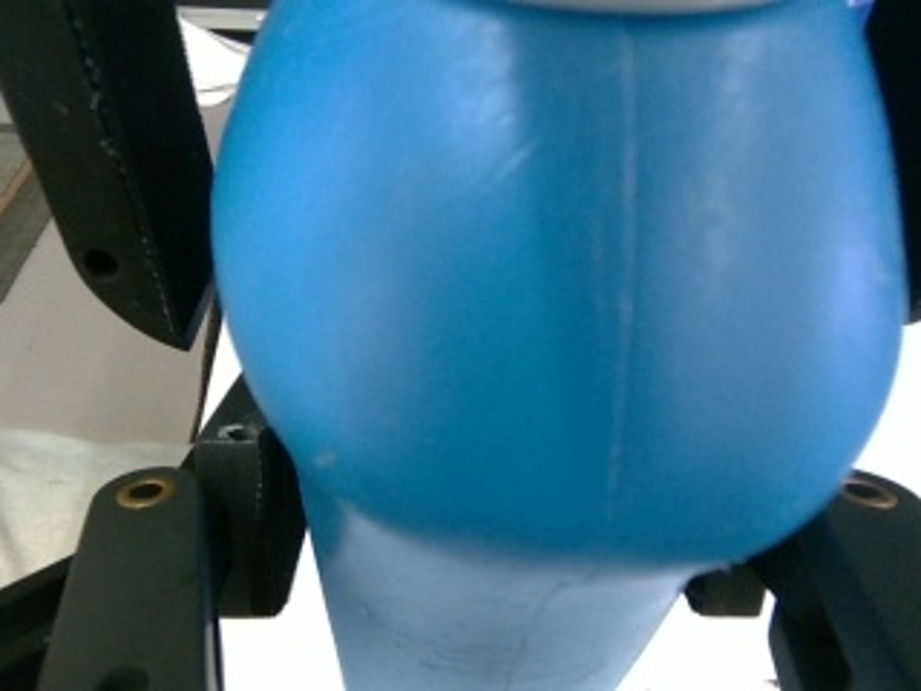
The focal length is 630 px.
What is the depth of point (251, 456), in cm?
7.7
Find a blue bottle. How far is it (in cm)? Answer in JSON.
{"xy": [556, 217], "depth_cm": 4.7}
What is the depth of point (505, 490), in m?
0.053
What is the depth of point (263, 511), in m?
0.075
